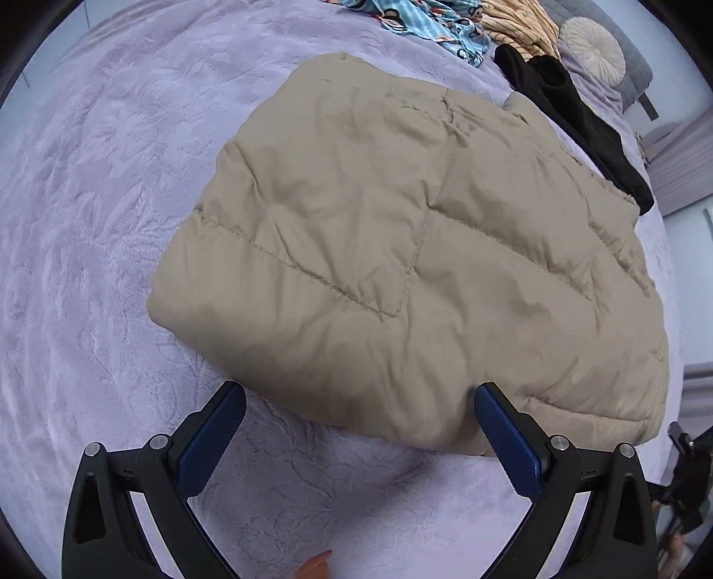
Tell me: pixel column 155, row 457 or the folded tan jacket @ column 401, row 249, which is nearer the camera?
pixel column 155, row 457
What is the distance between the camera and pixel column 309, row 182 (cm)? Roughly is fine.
12
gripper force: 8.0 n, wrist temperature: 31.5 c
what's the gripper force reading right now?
the gripper force is 8.0 n.
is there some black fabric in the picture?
yes, there's a piece of black fabric near the top right.
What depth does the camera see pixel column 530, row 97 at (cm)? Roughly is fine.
27
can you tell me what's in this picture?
a gripper with two dark fingers is over a light purple bedspread with a puffy tan garment or cover lying on it, and there are some other fabrics near the top.
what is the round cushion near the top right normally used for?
it's normally used for leaning on or for decoration.
